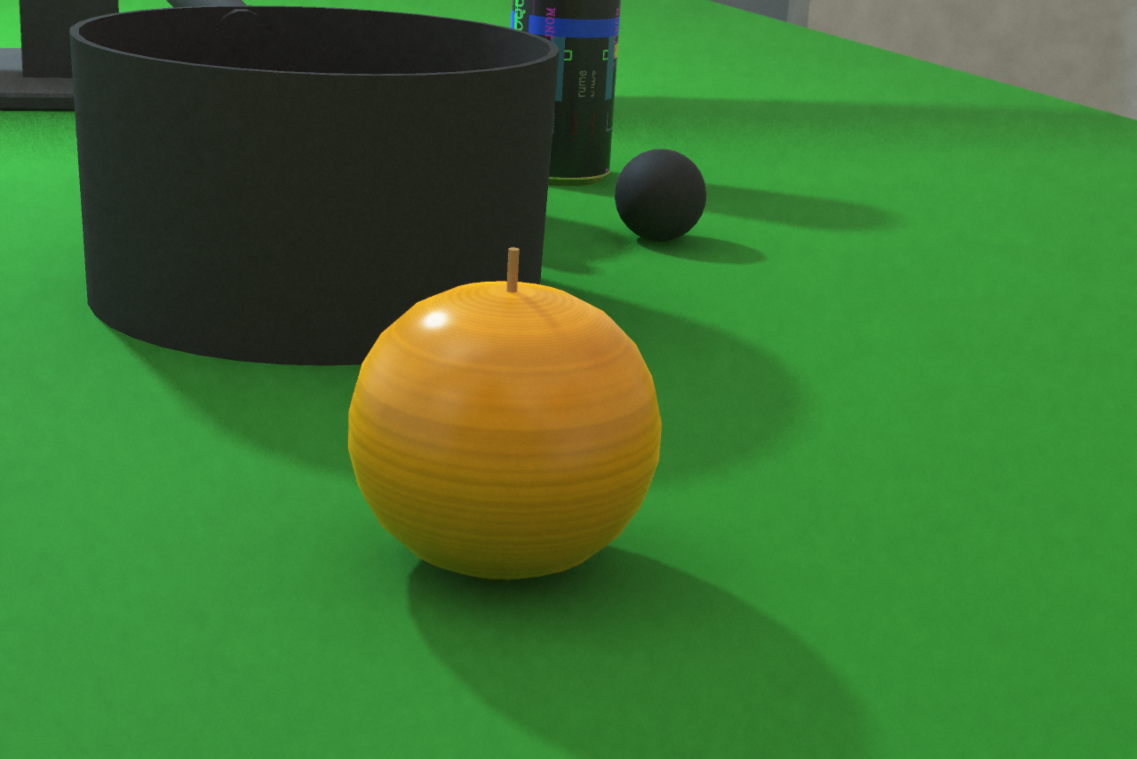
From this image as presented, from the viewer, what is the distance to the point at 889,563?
1.388 feet

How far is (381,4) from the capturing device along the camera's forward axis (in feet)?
4.86

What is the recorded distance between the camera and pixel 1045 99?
118.2 centimetres

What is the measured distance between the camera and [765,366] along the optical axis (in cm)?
56.9

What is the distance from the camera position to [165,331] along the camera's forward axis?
548 millimetres

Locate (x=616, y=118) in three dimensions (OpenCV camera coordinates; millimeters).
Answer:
(29, -158, 1007)

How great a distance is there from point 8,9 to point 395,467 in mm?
1068

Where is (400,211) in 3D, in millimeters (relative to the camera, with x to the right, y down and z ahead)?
(-54, -54, 532)

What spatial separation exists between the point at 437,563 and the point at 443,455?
3.4cm

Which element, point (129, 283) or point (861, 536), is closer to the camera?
point (861, 536)

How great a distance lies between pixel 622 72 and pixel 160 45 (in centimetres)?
59.0

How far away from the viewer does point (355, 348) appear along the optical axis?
54.3 cm

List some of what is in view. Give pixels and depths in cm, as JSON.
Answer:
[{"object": "ball", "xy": [660, 195], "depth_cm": 70.2}]

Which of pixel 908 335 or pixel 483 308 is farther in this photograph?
pixel 908 335

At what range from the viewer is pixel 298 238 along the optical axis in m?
0.53

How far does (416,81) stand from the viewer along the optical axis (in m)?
0.52

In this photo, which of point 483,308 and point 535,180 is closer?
point 483,308

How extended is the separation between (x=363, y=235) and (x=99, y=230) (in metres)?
0.10
